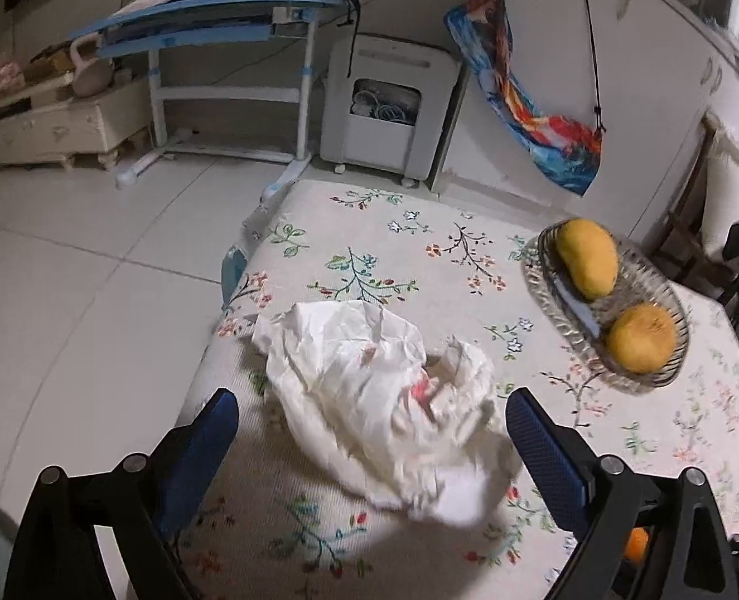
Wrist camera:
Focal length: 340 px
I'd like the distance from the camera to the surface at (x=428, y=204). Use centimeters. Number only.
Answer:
22.8
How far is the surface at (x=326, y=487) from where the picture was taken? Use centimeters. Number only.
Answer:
10.8
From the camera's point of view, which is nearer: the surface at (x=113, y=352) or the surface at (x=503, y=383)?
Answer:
surface at (x=503, y=383)
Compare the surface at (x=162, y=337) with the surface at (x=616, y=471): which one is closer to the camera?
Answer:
surface at (x=616, y=471)
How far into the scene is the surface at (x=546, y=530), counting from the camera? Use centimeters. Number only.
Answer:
10.4
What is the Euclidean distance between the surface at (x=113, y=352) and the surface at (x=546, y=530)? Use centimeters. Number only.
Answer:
73.4
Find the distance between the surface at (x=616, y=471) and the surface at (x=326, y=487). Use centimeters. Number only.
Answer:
9.2
